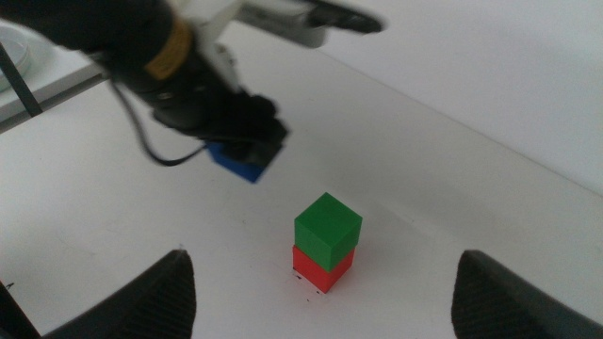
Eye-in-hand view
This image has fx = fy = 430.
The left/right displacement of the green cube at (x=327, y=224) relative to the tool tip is 1.8 cm to the right.
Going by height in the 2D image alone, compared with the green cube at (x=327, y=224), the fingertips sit lower.
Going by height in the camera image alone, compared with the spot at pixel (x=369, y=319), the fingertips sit higher.
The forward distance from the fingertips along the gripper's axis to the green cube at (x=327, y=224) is 27.5 cm.
